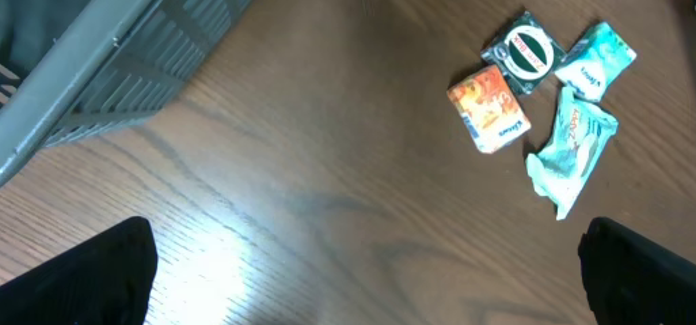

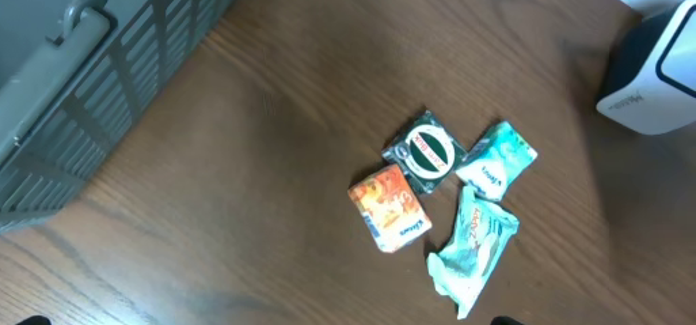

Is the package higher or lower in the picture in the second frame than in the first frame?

lower

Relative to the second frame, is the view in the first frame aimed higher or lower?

lower

